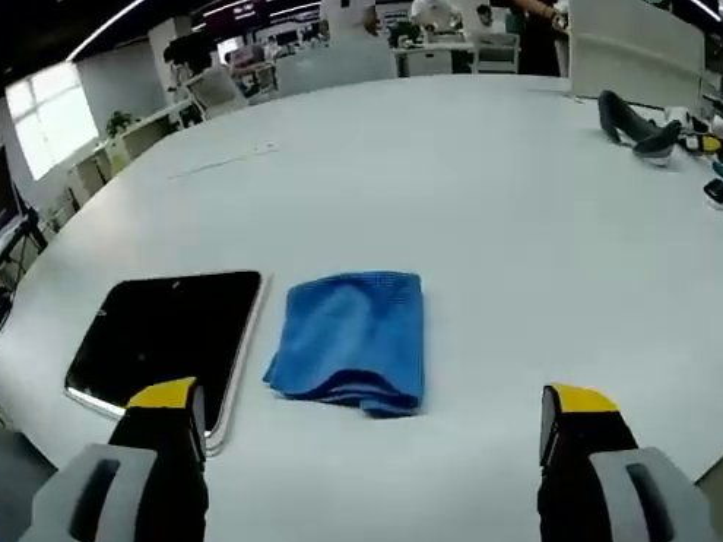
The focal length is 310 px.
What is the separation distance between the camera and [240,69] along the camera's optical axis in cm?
228.9

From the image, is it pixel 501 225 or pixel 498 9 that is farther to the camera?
pixel 498 9

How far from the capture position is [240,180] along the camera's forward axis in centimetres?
45.4

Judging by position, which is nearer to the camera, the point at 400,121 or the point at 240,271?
the point at 240,271

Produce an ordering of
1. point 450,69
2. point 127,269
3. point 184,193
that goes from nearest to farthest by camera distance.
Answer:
point 127,269 → point 184,193 → point 450,69

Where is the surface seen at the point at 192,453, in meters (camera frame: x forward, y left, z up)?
(0.069, 0.050, -0.055)

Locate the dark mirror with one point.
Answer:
(165,333)

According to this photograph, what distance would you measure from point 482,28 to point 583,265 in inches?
171.58

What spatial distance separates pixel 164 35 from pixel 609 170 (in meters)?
6.489

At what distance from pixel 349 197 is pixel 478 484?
0.304 metres

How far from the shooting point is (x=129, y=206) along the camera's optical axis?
512 mm

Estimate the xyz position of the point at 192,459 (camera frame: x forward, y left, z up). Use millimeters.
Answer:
(67, 49, -56)

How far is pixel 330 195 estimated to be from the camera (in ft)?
1.168

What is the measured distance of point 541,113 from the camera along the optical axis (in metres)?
0.509

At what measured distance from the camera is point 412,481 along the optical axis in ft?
0.428

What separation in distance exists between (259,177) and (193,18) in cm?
608.2

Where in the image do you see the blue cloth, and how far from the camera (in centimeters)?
(351,341), 18.0 centimeters

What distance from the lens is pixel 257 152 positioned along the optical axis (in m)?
0.545

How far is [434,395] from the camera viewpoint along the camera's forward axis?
0.540 ft
